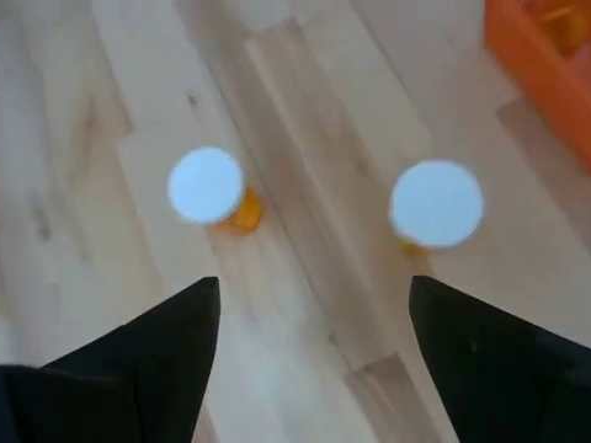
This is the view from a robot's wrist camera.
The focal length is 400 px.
Taking depth into account, pixel column 276, row 399 and pixel column 578, row 300 are 19.6 centimetres apart.
Of the two, pixel column 276, row 399 and pixel column 145, row 150, the one nearest the camera is pixel column 276, row 399.
The distance from the camera to pixel column 99, row 241 exceeds that to pixel column 578, row 300 by 6.0 centimetres.
